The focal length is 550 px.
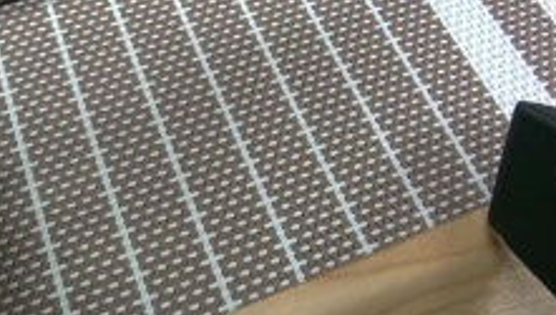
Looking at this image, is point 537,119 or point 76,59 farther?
point 76,59

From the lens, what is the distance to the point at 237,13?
0.372 feet

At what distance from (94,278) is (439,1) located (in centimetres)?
9.1

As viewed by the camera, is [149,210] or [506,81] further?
[506,81]

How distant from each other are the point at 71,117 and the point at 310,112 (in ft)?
0.152

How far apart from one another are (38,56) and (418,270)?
0.082 meters

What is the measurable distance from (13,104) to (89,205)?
0.084 ft

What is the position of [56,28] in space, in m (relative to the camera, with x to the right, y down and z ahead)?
(-0.046, -0.026, 0.105)

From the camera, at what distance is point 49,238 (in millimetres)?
92

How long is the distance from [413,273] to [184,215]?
0.041 metres

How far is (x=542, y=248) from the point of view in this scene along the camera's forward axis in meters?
0.087

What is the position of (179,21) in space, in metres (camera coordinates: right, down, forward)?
(-0.020, -0.028, 0.111)

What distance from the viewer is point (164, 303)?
93 millimetres

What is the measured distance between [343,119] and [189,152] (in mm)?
31

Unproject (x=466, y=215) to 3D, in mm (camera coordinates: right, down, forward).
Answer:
(33, 10, 107)

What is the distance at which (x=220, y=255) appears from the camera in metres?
0.097

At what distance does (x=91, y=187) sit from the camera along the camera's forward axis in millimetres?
96

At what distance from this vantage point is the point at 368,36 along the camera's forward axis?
0.117 metres

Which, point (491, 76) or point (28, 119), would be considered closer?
point (28, 119)

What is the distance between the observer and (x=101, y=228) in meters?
0.094

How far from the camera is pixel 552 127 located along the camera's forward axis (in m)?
0.082
